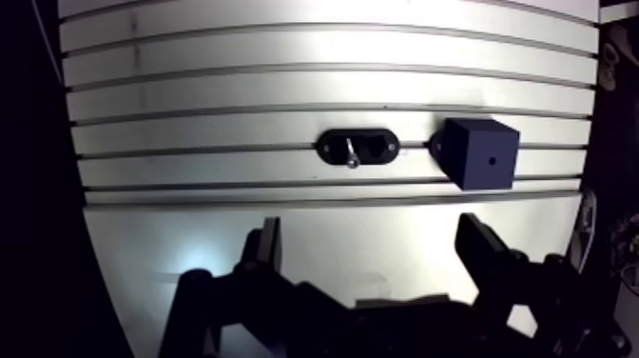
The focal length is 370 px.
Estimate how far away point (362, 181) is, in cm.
48.1
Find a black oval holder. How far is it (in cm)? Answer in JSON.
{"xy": [379, 148], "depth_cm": 44.2}
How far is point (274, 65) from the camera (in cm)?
42.7
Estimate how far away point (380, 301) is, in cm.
54.2
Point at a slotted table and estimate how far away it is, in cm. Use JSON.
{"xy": [284, 85], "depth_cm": 43.1}
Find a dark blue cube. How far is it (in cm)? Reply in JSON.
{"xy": [483, 153], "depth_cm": 39.4}
